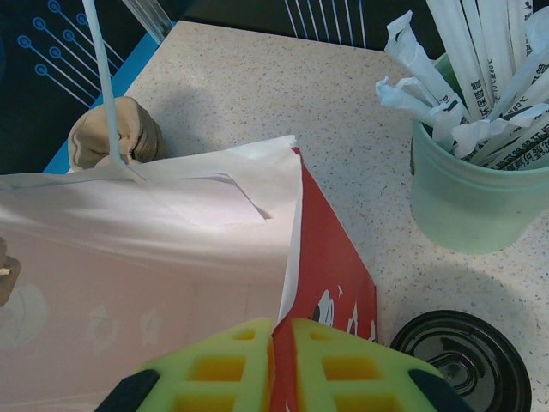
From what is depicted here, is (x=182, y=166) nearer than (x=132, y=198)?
Yes

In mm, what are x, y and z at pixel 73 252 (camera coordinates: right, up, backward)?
(-144, -31, -237)

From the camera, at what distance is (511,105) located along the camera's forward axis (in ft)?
0.71

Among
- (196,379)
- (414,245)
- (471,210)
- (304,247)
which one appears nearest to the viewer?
(196,379)

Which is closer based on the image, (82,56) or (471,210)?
(471,210)

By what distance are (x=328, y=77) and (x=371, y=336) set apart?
0.33 metres

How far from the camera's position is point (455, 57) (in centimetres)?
21.1

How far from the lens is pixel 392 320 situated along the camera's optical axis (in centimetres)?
31.1

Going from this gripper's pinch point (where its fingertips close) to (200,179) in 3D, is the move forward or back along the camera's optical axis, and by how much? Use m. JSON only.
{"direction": "forward", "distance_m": 0.032}

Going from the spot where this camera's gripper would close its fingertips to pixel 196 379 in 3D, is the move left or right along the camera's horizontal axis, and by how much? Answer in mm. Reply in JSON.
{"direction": "left", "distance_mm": 17}

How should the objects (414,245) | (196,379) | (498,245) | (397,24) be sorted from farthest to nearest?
(414,245)
(498,245)
(397,24)
(196,379)

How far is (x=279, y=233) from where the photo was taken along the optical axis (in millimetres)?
178

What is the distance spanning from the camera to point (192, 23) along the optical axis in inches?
23.77

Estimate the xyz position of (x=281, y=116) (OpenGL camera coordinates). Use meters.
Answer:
(0.008, 0.124, -0.449)

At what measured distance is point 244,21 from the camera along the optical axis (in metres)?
0.53

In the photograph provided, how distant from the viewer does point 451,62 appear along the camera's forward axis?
21.2 centimetres

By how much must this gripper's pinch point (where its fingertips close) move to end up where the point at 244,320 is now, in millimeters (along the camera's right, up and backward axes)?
(-32, -77, -244)

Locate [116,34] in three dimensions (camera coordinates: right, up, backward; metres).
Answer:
(-0.295, 0.323, -0.615)

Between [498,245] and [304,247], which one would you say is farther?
[498,245]

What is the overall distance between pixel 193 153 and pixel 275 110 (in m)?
0.13

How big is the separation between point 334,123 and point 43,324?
35.2 centimetres

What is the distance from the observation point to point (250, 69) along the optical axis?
50.5cm

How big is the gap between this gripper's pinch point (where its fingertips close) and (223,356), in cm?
2.6

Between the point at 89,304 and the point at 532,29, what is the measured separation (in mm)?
349

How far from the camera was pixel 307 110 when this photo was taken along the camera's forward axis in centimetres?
43.9

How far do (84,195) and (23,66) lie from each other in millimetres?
526

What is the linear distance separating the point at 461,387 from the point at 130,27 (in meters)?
0.74
